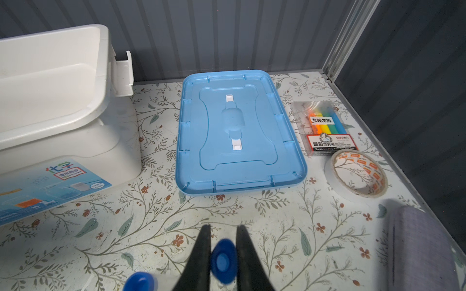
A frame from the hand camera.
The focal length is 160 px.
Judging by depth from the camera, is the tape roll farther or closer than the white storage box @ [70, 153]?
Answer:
farther
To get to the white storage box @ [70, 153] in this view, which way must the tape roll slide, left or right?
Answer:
left
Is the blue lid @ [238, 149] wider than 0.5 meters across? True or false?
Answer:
false
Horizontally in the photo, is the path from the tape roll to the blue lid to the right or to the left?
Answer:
left
